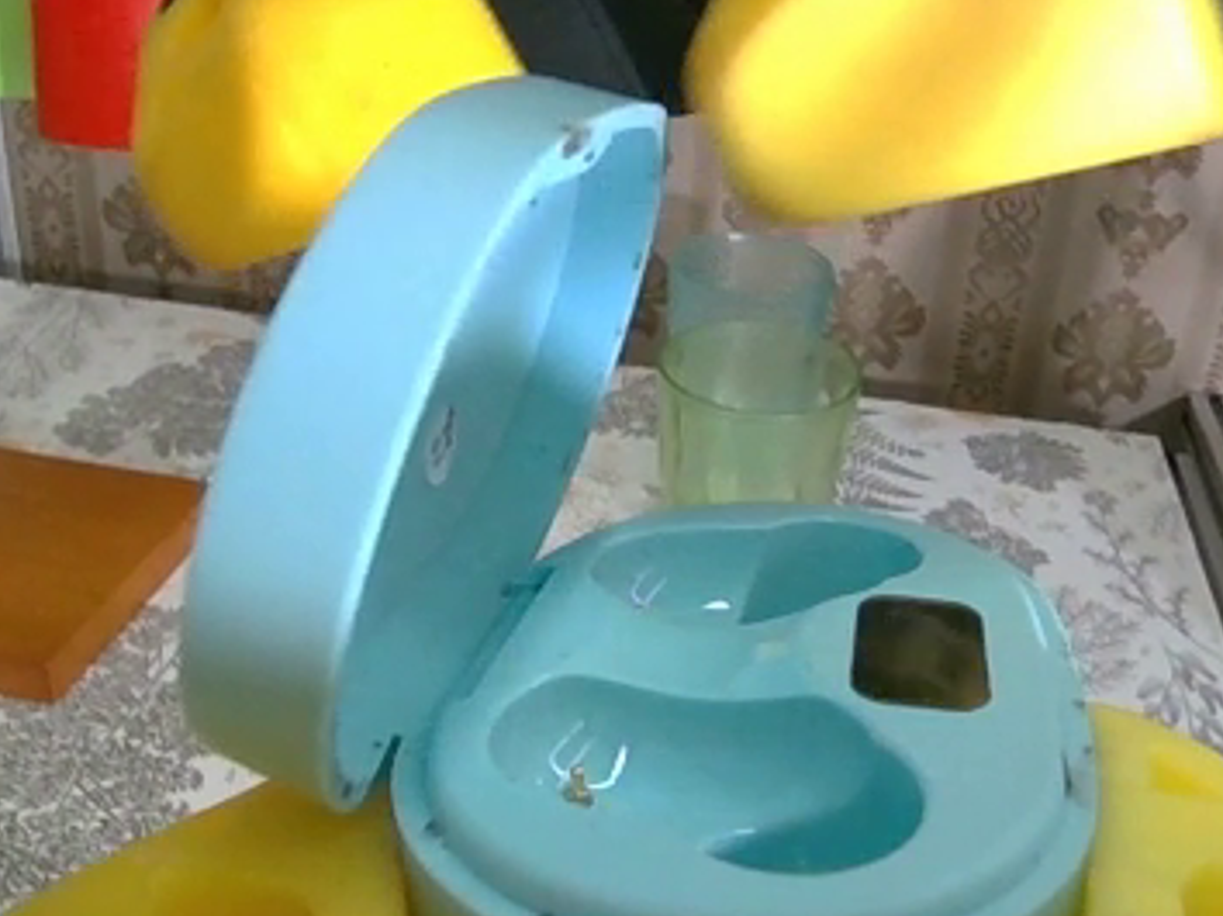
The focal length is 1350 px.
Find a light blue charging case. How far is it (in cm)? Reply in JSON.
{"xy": [741, 769], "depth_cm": 7.5}
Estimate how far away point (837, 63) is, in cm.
9.2
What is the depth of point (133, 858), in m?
0.071
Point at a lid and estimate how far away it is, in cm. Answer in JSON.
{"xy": [440, 343], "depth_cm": 6.1}
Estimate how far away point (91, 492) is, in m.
0.553
